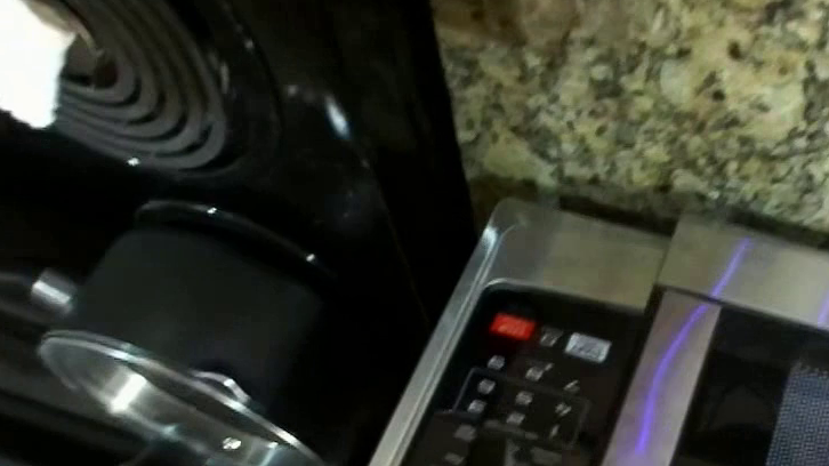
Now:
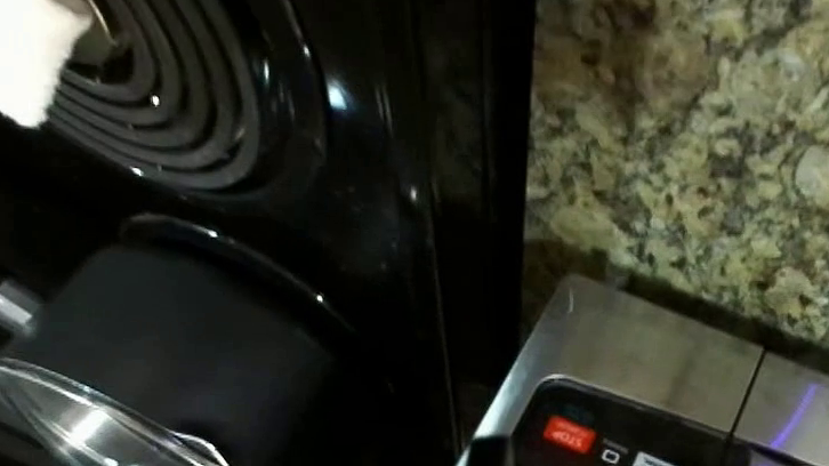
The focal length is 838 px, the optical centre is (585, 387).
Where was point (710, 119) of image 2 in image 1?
[582, 50]
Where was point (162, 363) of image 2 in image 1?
[181, 321]
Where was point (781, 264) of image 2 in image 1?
[673, 167]
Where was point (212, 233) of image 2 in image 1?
[210, 210]
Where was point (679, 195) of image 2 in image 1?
[577, 120]
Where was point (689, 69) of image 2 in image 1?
[554, 10]
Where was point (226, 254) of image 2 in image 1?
[223, 225]
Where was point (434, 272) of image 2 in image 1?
[387, 213]
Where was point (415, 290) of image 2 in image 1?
[376, 232]
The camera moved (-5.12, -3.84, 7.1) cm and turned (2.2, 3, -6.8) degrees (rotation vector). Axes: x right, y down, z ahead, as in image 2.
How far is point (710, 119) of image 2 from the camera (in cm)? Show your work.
Same point in image 1: (582, 50)
Lens distortion: small
Without the rotation = (582, 50) rotated by (-2.2, -3, 6.8) degrees = (576, 86)
Shift in x = 576 - 710 = -134 px
Pixels from centre = 576 - 585 = -9 px
Depth = (focal length × move right - pixels from centre × move ahead) / shift = (838 × (-5.12) - (-9) × 7.1) / (-134) = (-4290.56 - (-63.9)) / (-134) = -4226.66 / (-134) = 31.5 cm
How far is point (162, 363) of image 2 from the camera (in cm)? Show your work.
Same point in image 1: (181, 321)
Lens distortion: small
Without the rotation = (181, 321) rotated by (-2.2, -3, 6.8) degrees = (136, 301)
Shift in y = 301 - 363 = -62 px
Pixels from centre = 301 - 387 = -86 px
Depth = (focal length × move down - pixels from centre × move ahead) / shift = (838 × (-3.84) - (-86) × 7.1) / (-62) = (-3217.92 - (-610.6)) / (-62) = -2607.32 / (-62) = 42.1 cm
